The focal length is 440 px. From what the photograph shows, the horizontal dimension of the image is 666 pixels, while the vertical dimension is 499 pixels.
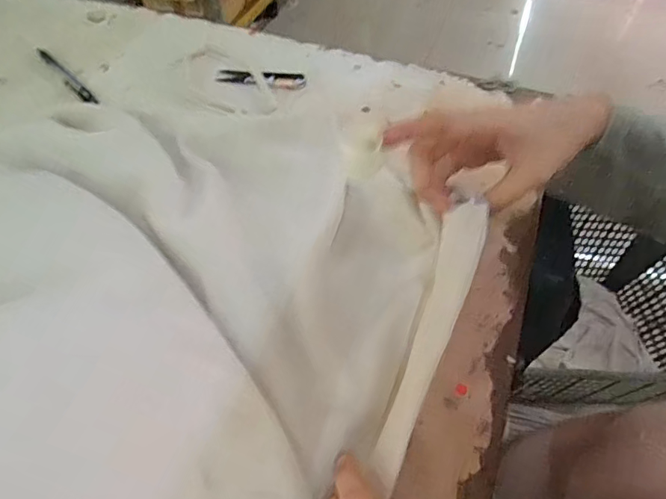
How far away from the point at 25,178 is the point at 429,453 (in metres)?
0.379

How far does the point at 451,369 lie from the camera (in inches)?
12.53

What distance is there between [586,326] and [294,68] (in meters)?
0.923

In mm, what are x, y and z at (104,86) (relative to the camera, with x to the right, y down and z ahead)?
(-257, -184, 496)

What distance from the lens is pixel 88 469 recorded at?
9.94 inches

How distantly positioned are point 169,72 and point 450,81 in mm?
324

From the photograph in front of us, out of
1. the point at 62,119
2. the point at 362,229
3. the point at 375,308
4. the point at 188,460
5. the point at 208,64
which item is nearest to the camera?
the point at 188,460

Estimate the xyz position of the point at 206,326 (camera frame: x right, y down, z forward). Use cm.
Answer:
(-8.7, 5.3, 30.4)

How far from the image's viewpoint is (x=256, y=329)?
32.1cm

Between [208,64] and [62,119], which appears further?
[208,64]

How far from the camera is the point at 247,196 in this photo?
39.0 cm

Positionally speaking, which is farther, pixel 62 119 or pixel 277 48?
pixel 277 48

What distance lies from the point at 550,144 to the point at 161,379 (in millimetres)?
285

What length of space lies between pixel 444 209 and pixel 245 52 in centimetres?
36.0

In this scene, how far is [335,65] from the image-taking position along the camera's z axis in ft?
1.692

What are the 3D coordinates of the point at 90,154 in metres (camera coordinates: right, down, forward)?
(-0.222, -0.087, 0.402)

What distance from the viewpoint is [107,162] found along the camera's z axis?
40.0 centimetres

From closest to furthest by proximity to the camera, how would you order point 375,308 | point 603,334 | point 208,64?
point 375,308
point 208,64
point 603,334

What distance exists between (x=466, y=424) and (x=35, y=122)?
467mm

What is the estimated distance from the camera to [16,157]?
0.391 m

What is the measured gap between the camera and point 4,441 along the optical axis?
25.9cm

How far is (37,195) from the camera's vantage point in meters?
0.357
